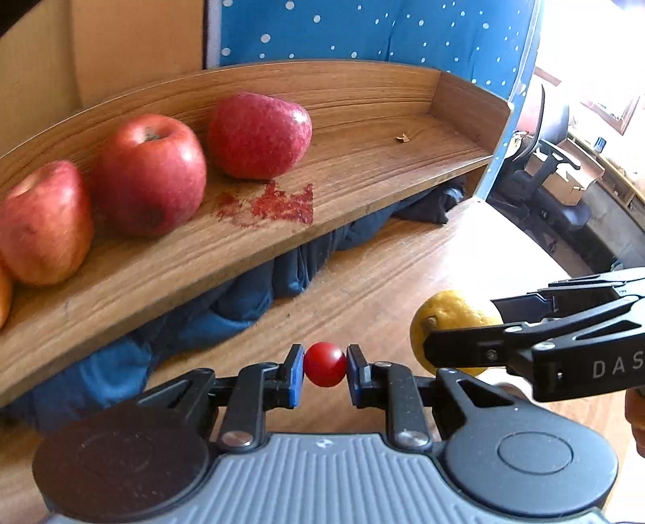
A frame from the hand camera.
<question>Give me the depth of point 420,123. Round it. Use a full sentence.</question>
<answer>Point 420,123 sits 30 cm from the camera.</answer>
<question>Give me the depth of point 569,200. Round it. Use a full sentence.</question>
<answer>Point 569,200 sits 107 cm from the camera.</answer>
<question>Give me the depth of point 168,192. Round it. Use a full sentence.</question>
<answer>Point 168,192 sits 12 cm from the camera.</answer>
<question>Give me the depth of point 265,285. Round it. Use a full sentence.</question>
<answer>Point 265,285 sits 19 cm from the camera.</answer>
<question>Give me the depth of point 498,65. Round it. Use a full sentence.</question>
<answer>Point 498,65 sits 28 cm from the camera.</answer>
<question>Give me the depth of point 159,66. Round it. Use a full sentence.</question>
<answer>Point 159,66 sits 14 cm from the camera.</answer>
